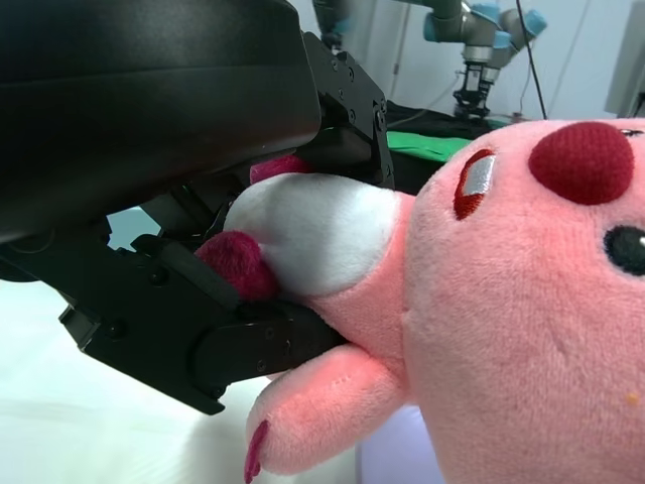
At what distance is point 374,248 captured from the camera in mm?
104

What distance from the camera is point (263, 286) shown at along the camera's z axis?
0.371ft

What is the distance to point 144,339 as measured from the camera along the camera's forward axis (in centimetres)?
8.5

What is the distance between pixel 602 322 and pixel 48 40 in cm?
9.4

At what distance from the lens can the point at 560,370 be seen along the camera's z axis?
0.07 metres

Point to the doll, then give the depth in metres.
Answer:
(524, 304), 0.074 metres

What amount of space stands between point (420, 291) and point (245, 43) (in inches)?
2.51

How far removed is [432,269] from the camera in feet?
0.30

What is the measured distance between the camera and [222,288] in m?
0.10

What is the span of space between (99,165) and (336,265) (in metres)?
0.06

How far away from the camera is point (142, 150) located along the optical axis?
6.3cm

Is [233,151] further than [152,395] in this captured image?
No

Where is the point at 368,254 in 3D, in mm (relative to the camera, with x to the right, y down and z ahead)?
(10, 3, 104)

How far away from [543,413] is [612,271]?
0.090 feet

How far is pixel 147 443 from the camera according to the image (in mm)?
236

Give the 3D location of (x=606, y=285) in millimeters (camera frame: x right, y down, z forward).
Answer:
(48, 8, 68)

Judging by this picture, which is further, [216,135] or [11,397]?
[11,397]

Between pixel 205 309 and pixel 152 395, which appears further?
pixel 152 395
